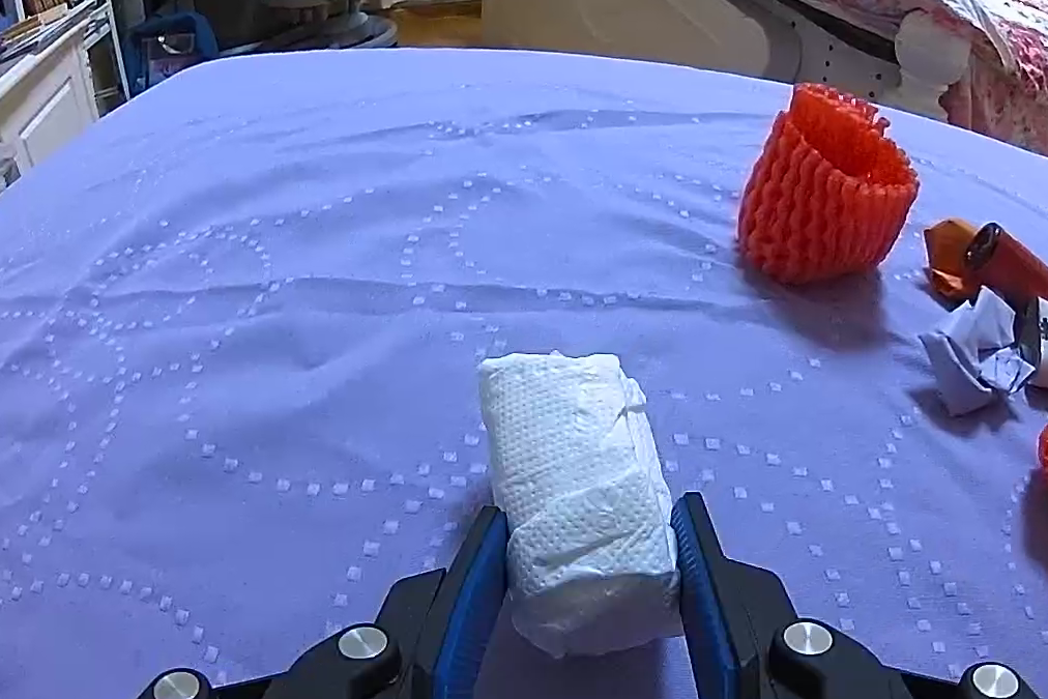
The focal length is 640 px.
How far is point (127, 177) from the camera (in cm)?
26.7
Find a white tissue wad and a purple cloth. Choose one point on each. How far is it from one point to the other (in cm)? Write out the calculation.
White tissue wad: at (576, 487), depth ~ 11.1 cm
Purple cloth: at (187, 332), depth ~ 18.7 cm
Gap across the image ~ 13.8 cm
Depth gap = 18.7 - 11.1 = 7.6 cm
Straight-line distance = sqrt(gap across the image**2 + depth gap**2) = sqrt(13.8**2 + 7.6**2) = 15.8 cm
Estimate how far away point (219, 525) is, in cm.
13.9
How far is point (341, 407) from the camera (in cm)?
17.0
